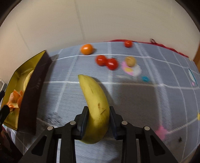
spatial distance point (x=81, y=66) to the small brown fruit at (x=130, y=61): 126 millimetres
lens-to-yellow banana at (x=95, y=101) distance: 105 millimetres
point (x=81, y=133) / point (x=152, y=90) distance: 154 millimetres
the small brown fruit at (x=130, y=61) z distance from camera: 163 millimetres
